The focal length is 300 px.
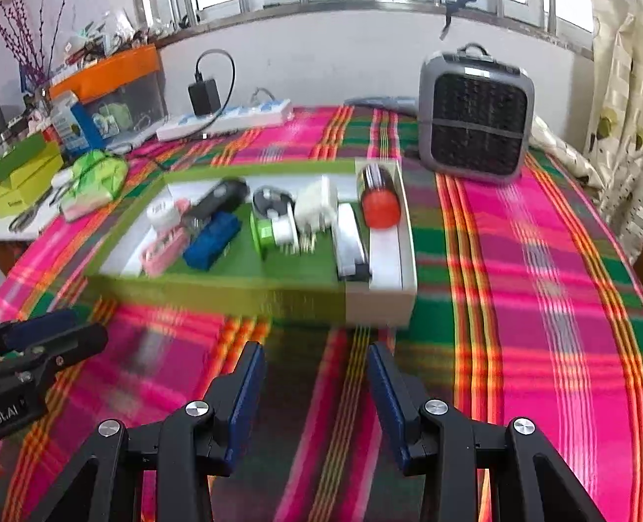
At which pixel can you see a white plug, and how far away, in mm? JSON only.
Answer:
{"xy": [317, 211], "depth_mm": 225}

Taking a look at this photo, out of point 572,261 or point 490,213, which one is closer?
point 572,261

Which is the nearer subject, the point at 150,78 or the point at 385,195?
the point at 385,195

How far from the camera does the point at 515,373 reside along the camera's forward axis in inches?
5.56

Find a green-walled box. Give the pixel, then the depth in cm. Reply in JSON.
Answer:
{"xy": [216, 295], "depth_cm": 17.3}

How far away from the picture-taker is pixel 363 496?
10.8 centimetres

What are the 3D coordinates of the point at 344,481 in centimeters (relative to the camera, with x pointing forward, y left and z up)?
(11.5, -1.2, -10.2)

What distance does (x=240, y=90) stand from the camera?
0.62 m

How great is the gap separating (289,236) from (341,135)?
0.25 metres

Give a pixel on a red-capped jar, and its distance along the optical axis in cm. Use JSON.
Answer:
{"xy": [380, 196], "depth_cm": 22.0}

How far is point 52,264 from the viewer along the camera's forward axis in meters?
0.26

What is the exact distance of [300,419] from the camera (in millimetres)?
140

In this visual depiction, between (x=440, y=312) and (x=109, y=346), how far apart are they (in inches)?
9.05

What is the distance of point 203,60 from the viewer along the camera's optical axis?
0.58 metres

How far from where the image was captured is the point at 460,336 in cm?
16.4

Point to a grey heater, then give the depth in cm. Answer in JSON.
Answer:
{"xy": [475, 127], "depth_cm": 24.1}

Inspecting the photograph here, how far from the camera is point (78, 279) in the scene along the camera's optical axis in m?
0.23

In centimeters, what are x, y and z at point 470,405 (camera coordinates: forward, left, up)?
(13.4, -7.9, -7.5)

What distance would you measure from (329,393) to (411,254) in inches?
3.56

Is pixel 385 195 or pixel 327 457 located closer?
pixel 327 457

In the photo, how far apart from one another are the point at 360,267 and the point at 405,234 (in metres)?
0.04
